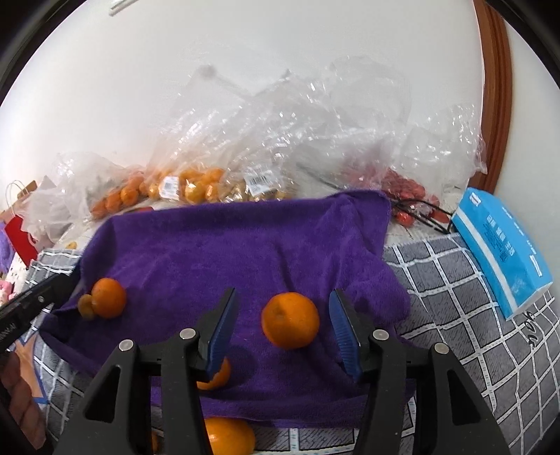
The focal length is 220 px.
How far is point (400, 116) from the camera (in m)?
0.177
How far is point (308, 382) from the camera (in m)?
0.120
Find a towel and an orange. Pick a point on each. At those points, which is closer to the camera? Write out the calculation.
Towel: pixel (175, 259), depth ≈ 22.0 cm
Orange: pixel (290, 316), depth ≈ 13.3 cm
Compare the depths: 13.3 < 22.0
Answer: orange
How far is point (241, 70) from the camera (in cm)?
28.2
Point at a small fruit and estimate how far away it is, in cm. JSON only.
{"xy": [107, 293], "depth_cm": 14.9}
